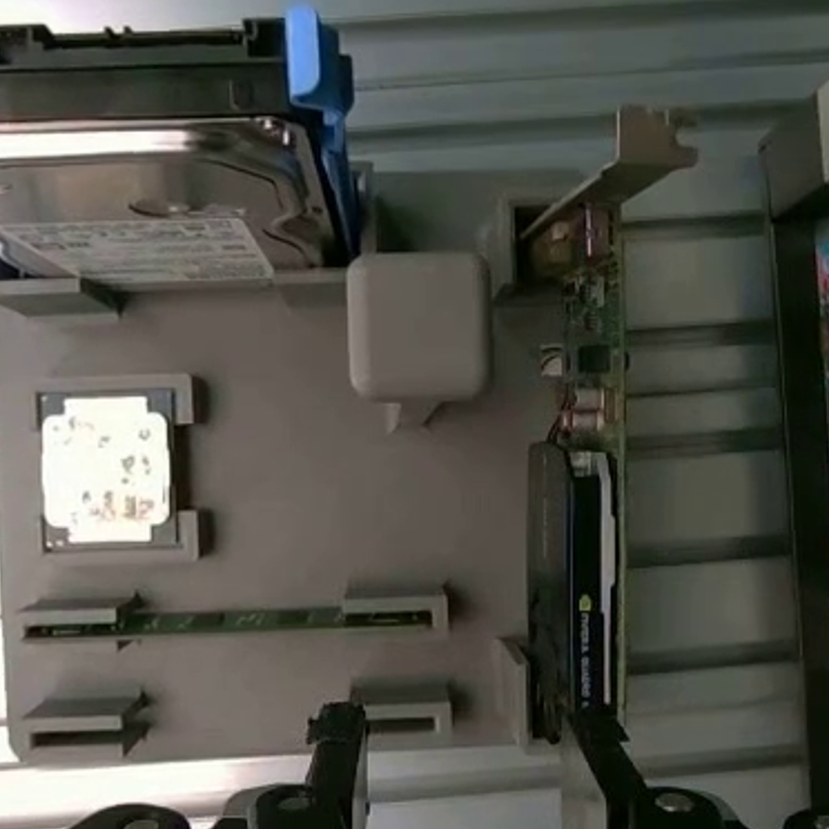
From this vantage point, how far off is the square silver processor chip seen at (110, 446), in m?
approximately 0.301 m
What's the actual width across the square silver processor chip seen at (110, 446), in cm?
approximately 4.5 cm
